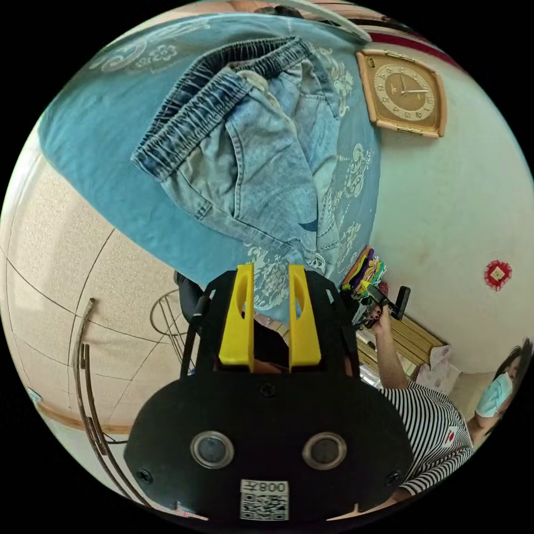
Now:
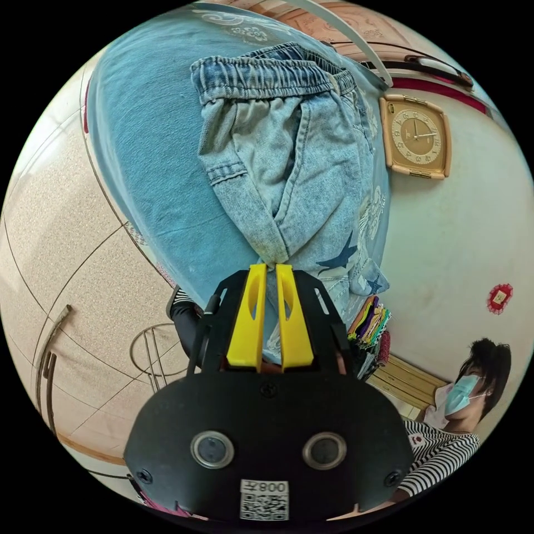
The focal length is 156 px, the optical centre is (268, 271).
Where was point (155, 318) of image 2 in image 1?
[166, 287]
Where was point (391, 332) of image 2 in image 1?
[388, 283]
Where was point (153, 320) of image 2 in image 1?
[164, 289]
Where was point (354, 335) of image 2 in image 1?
[348, 286]
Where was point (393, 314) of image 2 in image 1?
[388, 266]
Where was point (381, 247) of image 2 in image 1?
[371, 201]
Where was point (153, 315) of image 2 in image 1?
[164, 284]
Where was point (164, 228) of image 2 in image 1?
[152, 243]
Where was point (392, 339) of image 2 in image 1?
[389, 290]
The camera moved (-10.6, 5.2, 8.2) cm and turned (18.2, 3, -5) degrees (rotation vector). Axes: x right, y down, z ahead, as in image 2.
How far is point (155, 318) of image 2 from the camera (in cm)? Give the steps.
Same point in image 1: (166, 287)
Lens distortion: too large to triangulate
Depth by eye ≈ 73.6 cm
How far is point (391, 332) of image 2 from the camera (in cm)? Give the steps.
Same point in image 1: (388, 283)
Lens distortion: too large to triangulate
Depth by eye ≈ 146.5 cm
